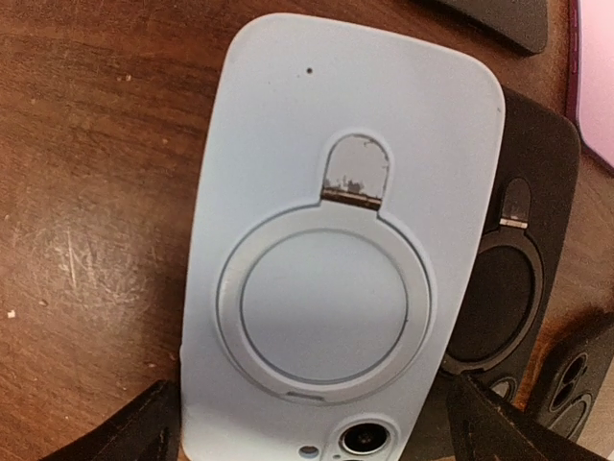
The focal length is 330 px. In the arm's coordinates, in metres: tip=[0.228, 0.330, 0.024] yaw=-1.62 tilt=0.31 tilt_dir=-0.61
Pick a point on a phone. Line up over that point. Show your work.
Phone: at (574, 370)
Going straight down, the gripper lands at: (316, 402)
Error right in the image ≈ 0.140 m
Error up in the image ≈ -0.027 m (measured in the arm's xy plane; from this camera angle, the point appears above the landing spot)
Image right, in the arm's axes = (cos(yaw), sin(yaw)) = (cos(-1.62), sin(-1.62)) = (-0.049, -0.999)
Image up, in the arm's axes = (-sin(yaw), cos(yaw)) = (0.999, -0.049)
Move = error right × image right + error up × image up = 0.140 × (-0.049, -0.999) + (-0.027) × (0.999, -0.049) = (-0.034, -0.139) m
Target = tip + move = (0.228, 0.330) + (-0.034, -0.139) = (0.194, 0.191) m
Distance to move = √((-0.034)² + (-0.139)²) = 0.143 m
Lined up before the move (within 0.02 m)? 0.143 ≥ 0.02, so no
